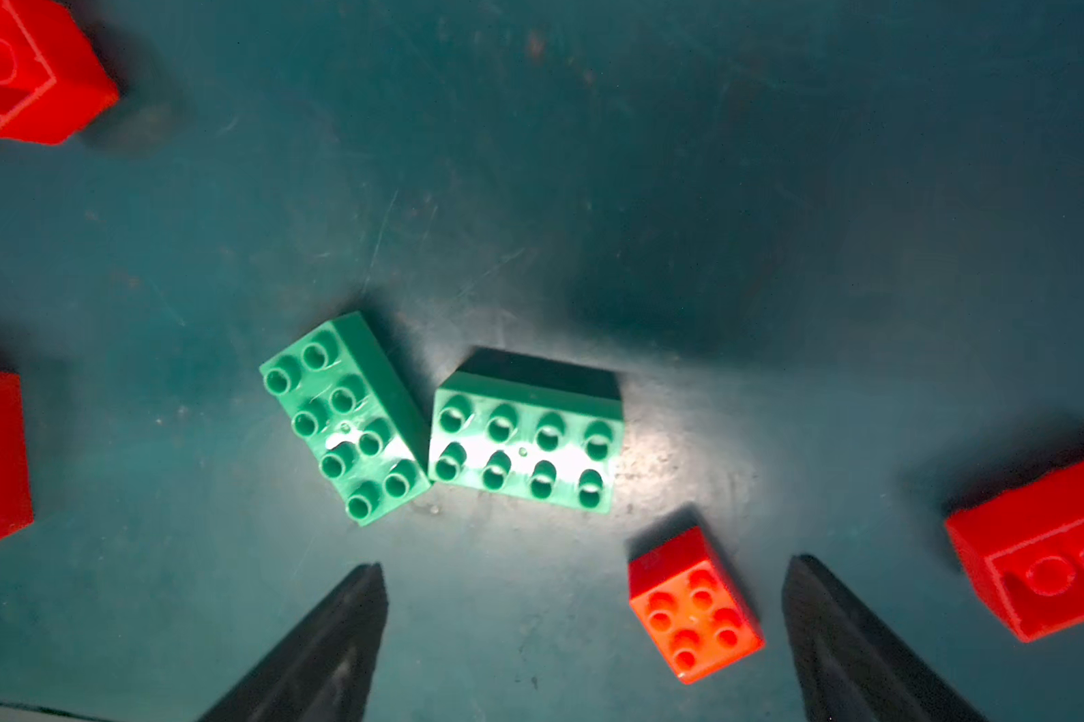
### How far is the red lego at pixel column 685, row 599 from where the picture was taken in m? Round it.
0.16

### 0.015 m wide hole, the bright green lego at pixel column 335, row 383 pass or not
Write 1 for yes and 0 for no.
0

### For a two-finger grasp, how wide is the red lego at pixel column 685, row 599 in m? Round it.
0.03

